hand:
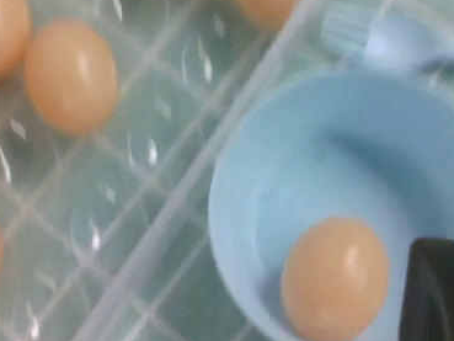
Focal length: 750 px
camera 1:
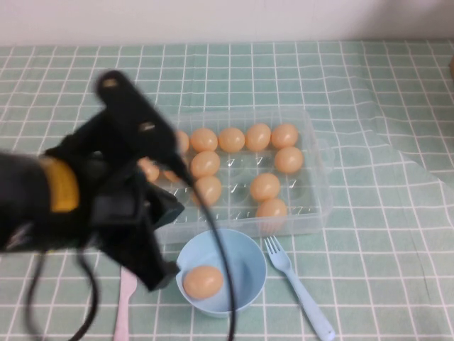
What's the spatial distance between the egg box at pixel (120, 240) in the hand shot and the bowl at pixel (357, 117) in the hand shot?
12.9 cm.
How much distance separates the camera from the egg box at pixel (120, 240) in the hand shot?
36.8 cm.
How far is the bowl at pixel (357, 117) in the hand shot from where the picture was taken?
34.3 cm.
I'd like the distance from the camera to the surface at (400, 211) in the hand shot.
35.7 cm.
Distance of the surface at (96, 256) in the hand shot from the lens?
36.7 cm.
